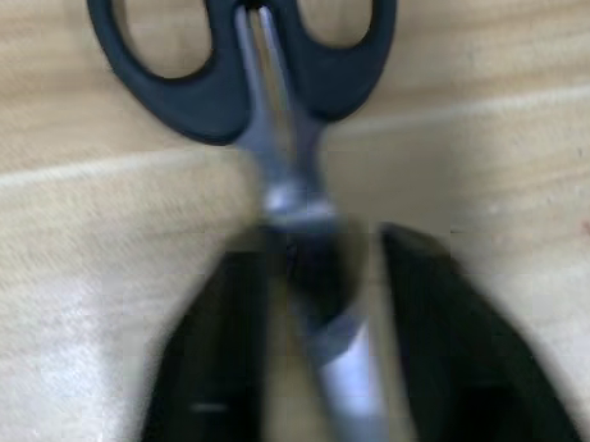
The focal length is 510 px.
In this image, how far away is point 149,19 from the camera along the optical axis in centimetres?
11.4

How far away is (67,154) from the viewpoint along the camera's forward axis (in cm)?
11.3

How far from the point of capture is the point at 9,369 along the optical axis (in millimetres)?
109

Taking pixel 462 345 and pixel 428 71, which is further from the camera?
pixel 428 71

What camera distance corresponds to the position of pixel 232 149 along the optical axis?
110 millimetres

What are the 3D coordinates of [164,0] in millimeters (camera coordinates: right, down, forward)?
(-30, -51, 115)

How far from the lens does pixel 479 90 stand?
0.417 ft

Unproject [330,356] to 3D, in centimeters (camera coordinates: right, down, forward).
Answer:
(0.7, 2.6, 9.6)

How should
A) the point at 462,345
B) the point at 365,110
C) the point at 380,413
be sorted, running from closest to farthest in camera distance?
the point at 462,345, the point at 380,413, the point at 365,110

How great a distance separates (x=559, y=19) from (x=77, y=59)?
12.2 cm

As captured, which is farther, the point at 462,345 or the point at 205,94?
the point at 205,94

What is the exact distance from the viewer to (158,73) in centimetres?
10.8

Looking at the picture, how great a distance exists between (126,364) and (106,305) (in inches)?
0.55

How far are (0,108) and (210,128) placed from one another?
1.98 inches

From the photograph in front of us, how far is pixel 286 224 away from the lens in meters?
0.103

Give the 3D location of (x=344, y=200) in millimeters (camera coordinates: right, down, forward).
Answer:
(12, -5, 121)

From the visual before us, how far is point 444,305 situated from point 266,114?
0.054 metres

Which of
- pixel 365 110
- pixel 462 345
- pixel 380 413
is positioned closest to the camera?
pixel 462 345

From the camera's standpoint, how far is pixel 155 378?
0.219 ft

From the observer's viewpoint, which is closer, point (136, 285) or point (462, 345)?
point (462, 345)

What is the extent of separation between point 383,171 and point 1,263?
0.295 ft

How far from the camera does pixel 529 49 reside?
130 millimetres

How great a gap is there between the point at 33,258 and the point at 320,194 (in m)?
0.065
